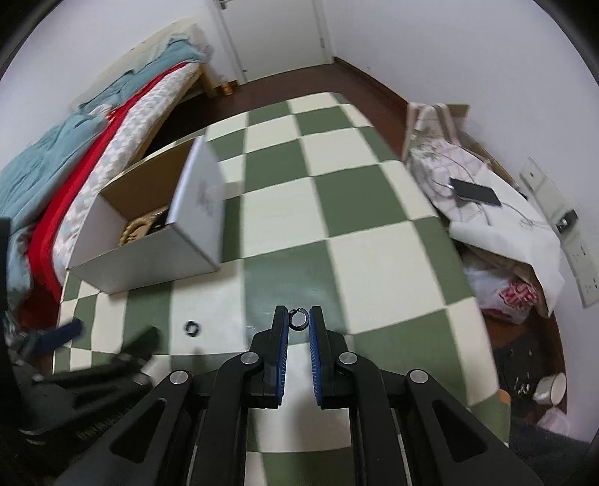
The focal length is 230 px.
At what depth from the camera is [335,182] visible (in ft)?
0.706

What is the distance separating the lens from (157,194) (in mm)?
241

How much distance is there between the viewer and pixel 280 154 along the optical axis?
10.05 inches

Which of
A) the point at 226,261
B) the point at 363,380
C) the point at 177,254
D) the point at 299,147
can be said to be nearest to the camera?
the point at 363,380

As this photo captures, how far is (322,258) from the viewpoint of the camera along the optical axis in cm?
17.9

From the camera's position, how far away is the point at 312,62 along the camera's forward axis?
5.224 ft

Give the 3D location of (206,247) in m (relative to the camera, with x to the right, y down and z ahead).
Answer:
(-0.073, -0.005, 0.173)

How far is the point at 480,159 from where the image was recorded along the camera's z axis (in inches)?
19.73

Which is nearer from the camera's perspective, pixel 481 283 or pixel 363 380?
pixel 363 380

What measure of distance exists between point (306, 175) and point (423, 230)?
0.415ft

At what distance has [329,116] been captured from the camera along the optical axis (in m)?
0.282

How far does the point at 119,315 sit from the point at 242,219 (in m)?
0.178

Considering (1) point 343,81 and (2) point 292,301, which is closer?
(2) point 292,301

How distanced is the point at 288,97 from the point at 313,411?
164.6cm

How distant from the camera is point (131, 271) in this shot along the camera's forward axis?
0.566 ft

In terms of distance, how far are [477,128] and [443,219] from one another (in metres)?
0.405

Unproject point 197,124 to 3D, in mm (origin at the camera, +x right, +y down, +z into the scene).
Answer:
(-733, -947, 1383)

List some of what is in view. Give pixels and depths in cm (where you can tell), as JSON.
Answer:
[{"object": "cardboard box", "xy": [150, 258], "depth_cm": 16.0}, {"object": "bed", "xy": [56, 176]}, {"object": "small ring", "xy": [298, 320]}]
